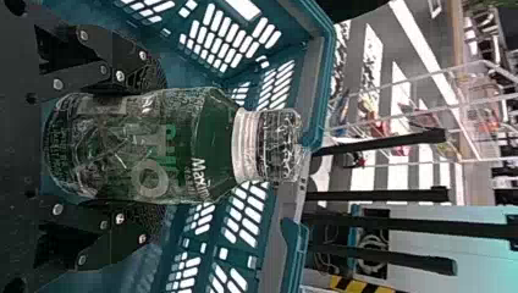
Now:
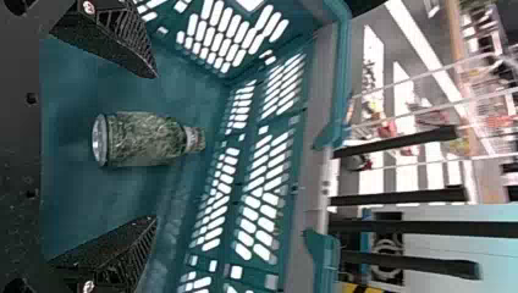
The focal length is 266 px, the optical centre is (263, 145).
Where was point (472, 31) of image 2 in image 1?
[472, 34]
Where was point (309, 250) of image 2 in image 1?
[285, 236]
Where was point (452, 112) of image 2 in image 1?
[446, 116]
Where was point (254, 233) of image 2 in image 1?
[241, 221]
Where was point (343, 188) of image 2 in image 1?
[335, 184]
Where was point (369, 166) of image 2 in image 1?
[361, 164]
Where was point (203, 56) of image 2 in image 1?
[203, 57]
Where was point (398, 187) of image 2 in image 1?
[389, 185]
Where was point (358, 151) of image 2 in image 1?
[350, 149]
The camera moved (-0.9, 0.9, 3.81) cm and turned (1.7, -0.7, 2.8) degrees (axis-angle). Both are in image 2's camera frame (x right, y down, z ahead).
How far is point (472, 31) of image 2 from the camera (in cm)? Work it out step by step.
In image 1: (472, 34)
Lens distortion: small
Corrected for the turn = (472, 34) rotated by (-1.7, 0.7, -2.8) degrees = (469, 32)
Shift in x = 469 - 472 = -3 px, too small to triangulate
Depth ~ 534.6 cm
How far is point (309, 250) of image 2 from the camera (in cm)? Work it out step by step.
In image 1: (285, 236)
Lens distortion: small
Corrected for the turn = (285, 236) rotated by (-1.7, 0.7, -2.8) degrees = (293, 244)
Shift in x = 293 - 309 = -16 px
Pixels from centre = 293 - 263 = 30 px
Depth = (focal length * move right - pixels from centre * move ahead) / shift = (266 * (-0.9) - 30 * 3.81) / (-16) = (-239.4 - 114.3) / (-16) = -353.7 / (-16) = 22.1 cm
